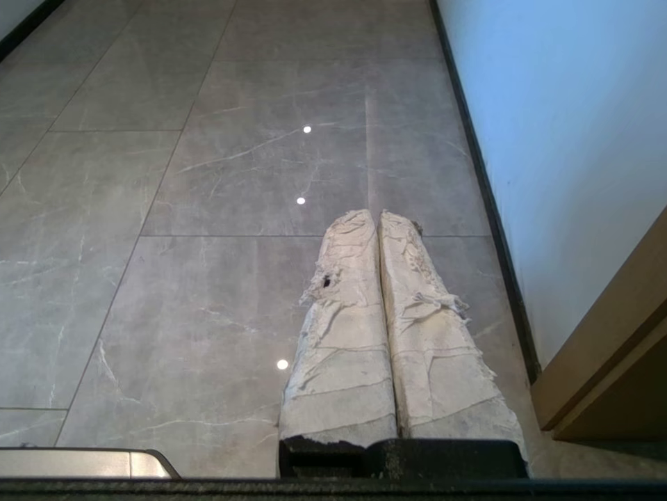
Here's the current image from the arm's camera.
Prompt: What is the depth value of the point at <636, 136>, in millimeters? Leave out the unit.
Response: 526

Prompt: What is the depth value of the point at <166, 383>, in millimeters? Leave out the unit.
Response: 798

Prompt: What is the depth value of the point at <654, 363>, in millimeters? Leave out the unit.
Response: 562

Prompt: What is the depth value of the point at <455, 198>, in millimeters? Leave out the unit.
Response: 1084

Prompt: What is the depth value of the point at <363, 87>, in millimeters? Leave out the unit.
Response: 1419

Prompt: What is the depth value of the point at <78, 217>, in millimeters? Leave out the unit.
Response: 1070

